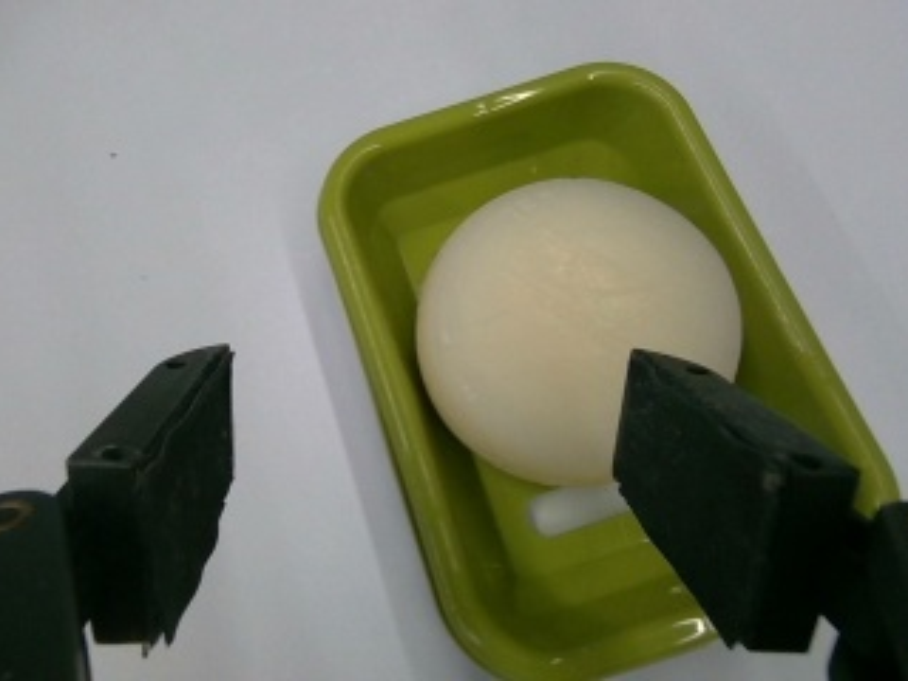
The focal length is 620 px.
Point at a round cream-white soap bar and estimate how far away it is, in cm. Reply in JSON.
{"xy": [577, 276], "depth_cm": 12.3}
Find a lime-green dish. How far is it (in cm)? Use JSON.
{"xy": [568, 605], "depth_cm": 13.8}
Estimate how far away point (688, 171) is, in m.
0.15
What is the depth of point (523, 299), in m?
0.12
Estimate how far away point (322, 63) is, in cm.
20.5
